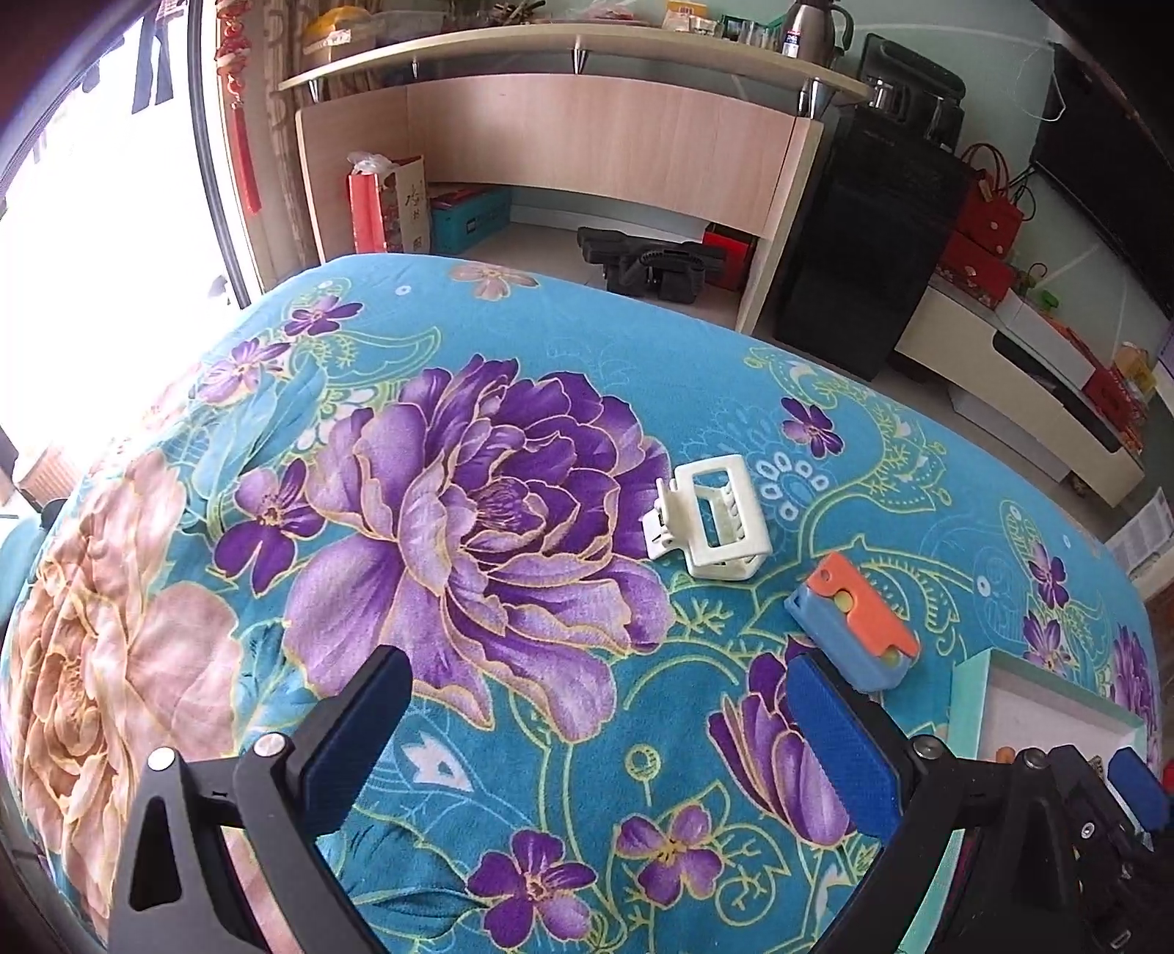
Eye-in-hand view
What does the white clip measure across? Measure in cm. about 5.4cm
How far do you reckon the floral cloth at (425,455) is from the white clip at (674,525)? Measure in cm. about 13.2cm
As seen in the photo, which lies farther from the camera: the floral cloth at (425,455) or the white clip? the floral cloth
